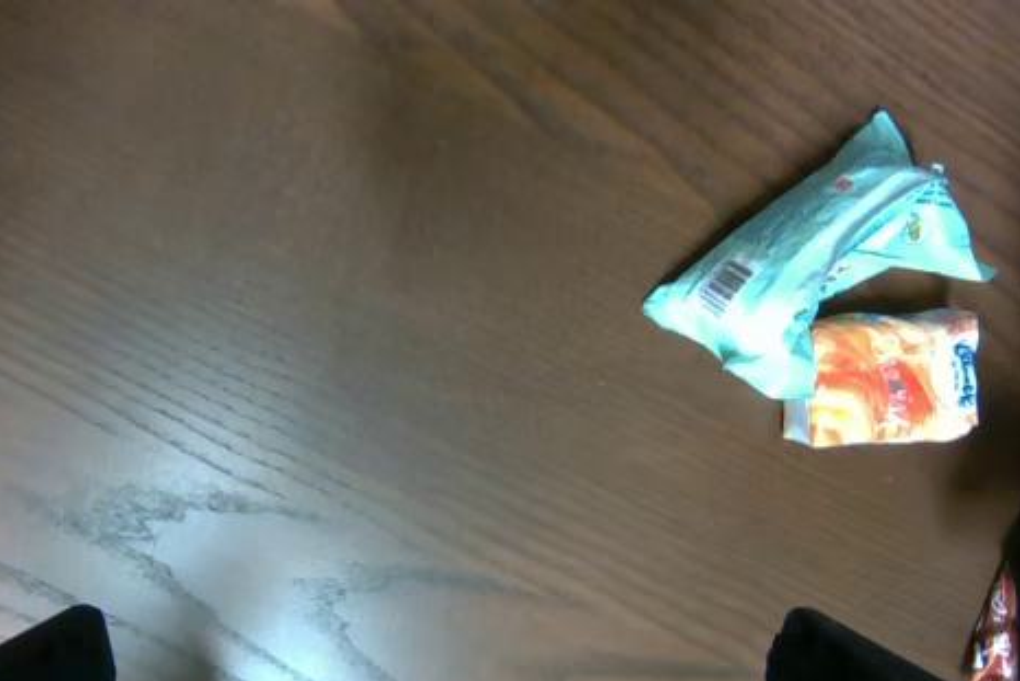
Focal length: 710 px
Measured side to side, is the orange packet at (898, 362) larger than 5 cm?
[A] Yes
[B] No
A
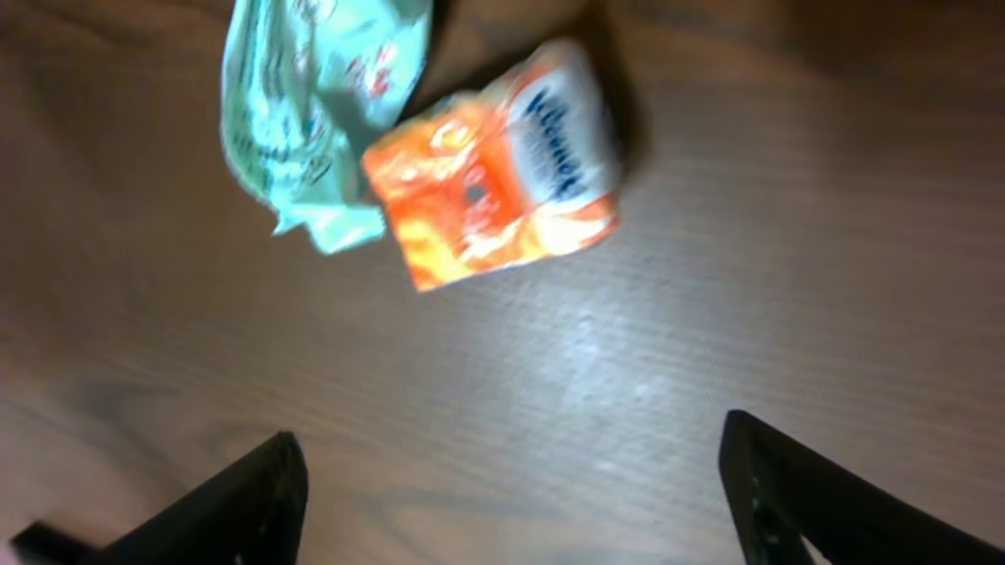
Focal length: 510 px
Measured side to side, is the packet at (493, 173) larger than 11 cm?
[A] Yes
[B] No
B
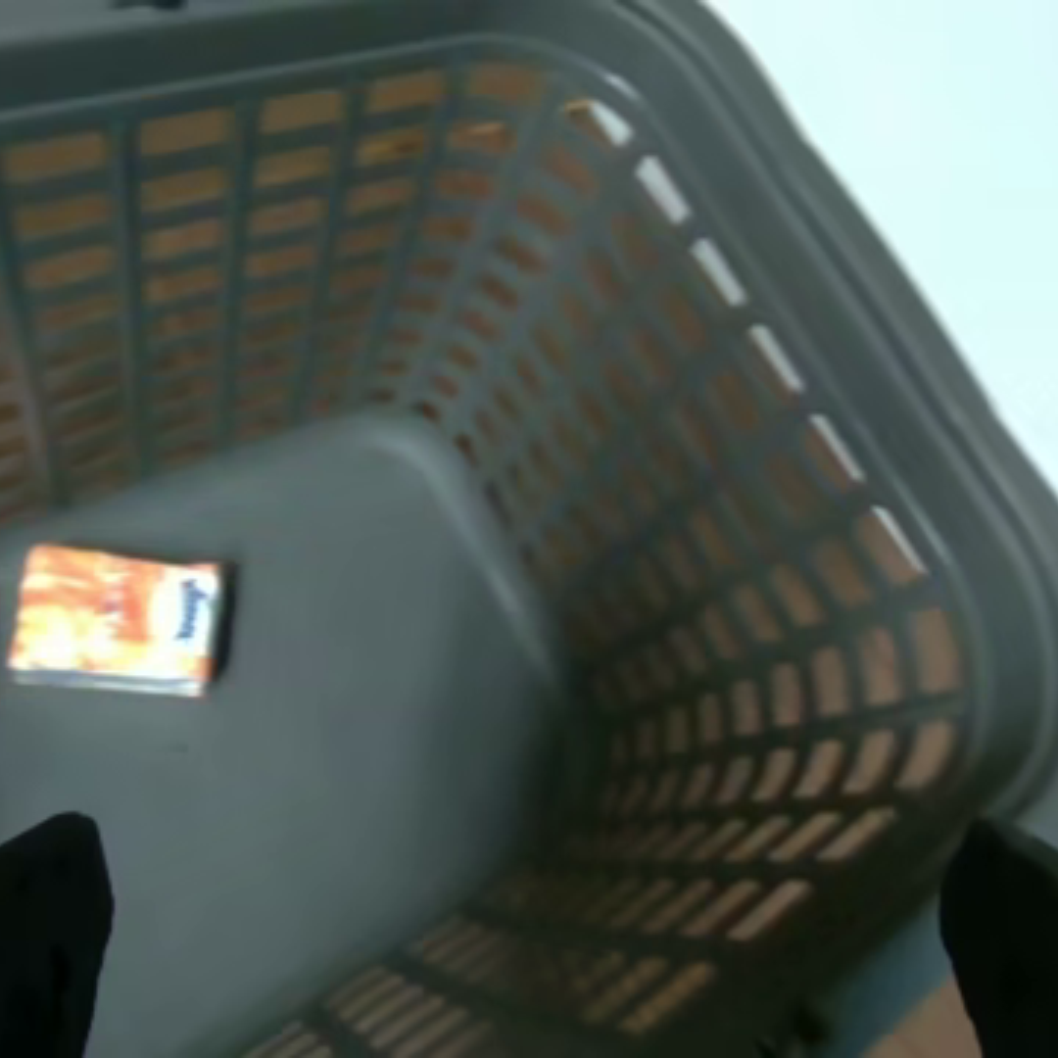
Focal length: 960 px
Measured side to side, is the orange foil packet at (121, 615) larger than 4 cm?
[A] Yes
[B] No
A
